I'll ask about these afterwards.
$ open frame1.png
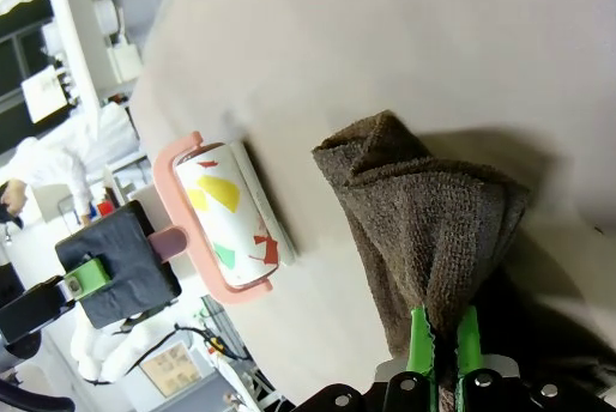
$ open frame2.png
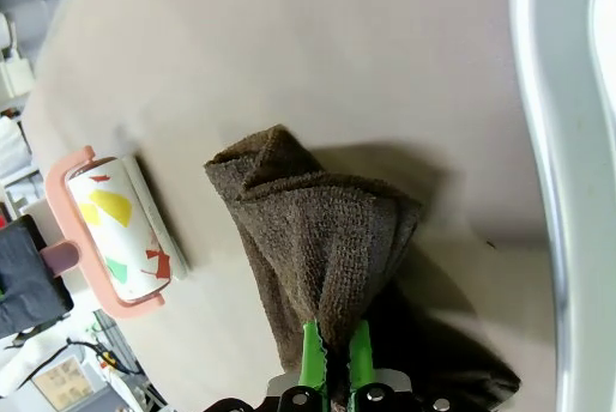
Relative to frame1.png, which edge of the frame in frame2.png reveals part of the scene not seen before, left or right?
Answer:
Right.
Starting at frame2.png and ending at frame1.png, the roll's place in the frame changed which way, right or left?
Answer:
Right.
